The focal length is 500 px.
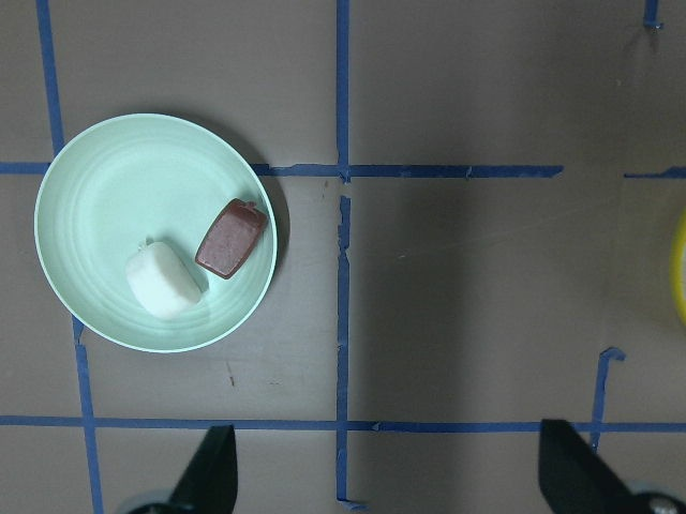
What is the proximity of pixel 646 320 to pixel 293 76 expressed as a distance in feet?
1.242

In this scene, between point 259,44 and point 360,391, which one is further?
point 360,391

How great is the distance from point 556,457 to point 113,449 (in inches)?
18.39

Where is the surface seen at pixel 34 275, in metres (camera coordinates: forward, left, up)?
(0.445, 0.279, -0.015)

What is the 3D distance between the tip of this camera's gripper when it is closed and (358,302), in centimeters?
28.8

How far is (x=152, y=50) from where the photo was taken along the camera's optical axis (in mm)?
403

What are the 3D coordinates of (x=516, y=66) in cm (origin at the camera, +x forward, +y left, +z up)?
(40.3, -13.8, 15.6)

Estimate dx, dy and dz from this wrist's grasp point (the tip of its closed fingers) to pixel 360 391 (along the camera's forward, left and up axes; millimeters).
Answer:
(306, -1, -67)

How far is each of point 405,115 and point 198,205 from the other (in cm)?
19.1

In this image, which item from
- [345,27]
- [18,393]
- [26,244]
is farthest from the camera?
[18,393]

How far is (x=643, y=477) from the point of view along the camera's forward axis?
1.586 ft

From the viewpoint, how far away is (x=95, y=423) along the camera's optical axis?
476 mm

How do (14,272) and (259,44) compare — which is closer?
(259,44)

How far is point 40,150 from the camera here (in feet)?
1.382

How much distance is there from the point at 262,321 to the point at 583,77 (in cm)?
34.3

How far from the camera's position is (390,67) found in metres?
0.404

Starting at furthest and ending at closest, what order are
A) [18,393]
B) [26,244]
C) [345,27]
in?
[18,393] → [26,244] → [345,27]

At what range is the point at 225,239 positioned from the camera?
392mm

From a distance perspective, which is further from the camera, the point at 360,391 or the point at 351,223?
the point at 360,391

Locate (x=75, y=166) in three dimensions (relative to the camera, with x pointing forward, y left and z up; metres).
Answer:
(0.407, 0.222, 0.076)

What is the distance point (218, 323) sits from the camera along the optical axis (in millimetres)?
434

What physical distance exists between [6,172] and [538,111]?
0.453 metres

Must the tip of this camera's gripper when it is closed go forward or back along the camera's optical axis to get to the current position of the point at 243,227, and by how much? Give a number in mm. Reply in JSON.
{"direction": "forward", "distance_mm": 229}

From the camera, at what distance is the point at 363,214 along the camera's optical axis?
0.431 meters

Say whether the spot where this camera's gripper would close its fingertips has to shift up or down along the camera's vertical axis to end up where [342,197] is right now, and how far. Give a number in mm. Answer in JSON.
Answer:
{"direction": "up", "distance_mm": 110}

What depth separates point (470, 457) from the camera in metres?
0.480

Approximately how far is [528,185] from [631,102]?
10.5 centimetres
